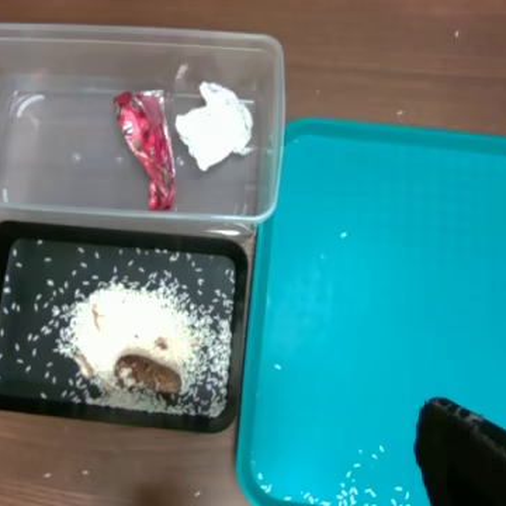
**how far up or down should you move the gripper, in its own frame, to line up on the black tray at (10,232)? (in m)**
0.119 metres down

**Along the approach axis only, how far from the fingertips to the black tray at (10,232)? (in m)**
around 0.370 metres

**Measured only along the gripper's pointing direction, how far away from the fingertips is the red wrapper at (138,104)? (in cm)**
around 44.5 centimetres

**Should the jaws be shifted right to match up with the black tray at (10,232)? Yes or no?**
no

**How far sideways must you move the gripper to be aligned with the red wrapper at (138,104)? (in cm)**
6.8 centimetres to the left

